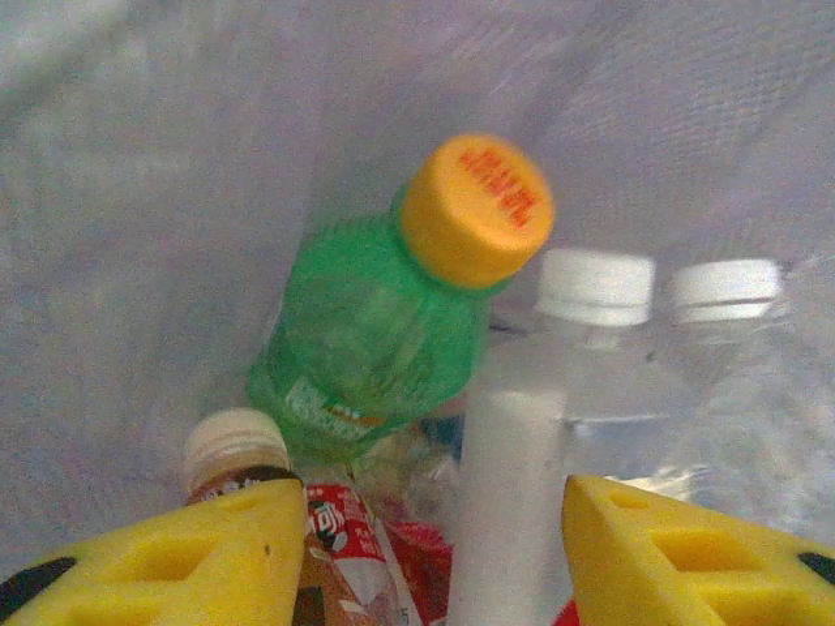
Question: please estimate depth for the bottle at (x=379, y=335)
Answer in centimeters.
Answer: About 12.3 centimeters.

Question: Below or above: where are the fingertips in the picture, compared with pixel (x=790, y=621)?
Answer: In the picture, the fingertips are above pixel (x=790, y=621).

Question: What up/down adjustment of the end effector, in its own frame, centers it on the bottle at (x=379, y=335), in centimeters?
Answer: The bottle at (x=379, y=335) is 1.4 centimeters up.

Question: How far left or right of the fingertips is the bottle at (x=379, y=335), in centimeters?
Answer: Around 1.2 centimeters to the left.

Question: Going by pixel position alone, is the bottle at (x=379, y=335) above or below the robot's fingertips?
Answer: The bottle at (x=379, y=335) appears above the robot's fingertips in the photo.

